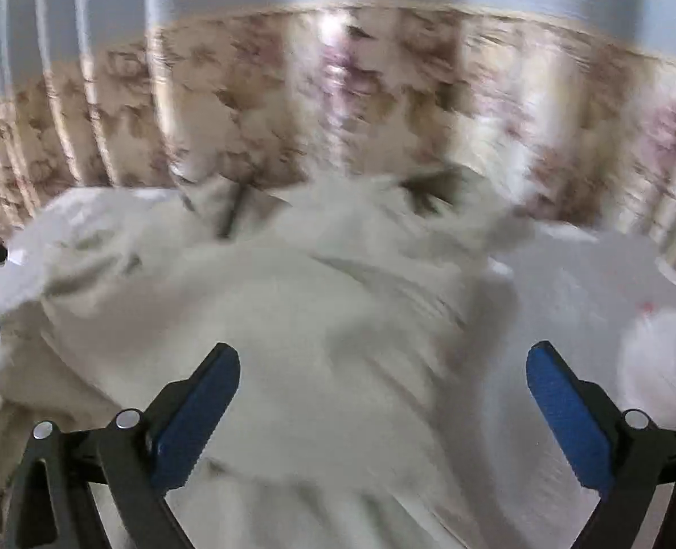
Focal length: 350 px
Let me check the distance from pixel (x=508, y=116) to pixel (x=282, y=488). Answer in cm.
about 45.7 cm
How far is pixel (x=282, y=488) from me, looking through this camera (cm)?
about 17.5 cm
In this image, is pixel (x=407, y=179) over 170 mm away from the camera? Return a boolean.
true
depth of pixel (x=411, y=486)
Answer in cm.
about 16.6 cm
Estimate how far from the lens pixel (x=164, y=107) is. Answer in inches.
about 16.3 in
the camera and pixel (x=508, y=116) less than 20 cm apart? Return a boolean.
false
